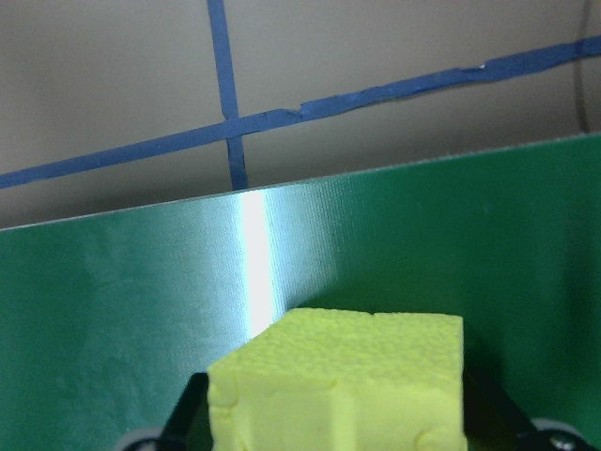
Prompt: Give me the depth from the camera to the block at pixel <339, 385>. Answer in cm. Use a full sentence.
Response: The block at pixel <339, 385> lies at roughly 10.8 cm from the camera.

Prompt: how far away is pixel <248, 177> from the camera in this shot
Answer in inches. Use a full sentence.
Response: From the viewpoint of this photo, pixel <248, 177> is 9.3 in away.

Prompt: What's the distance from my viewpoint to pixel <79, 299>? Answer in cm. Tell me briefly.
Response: The depth of pixel <79, 299> is 19.7 cm.

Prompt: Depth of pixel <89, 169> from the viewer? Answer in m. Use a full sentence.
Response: The estimated depth of pixel <89, 169> from the camera is 0.276 m.

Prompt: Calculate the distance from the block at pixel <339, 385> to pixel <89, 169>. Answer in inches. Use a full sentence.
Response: The straight-line distance between the block at pixel <339, 385> and pixel <89, 169> is 9.2 in.

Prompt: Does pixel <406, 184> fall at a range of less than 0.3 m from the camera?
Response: yes

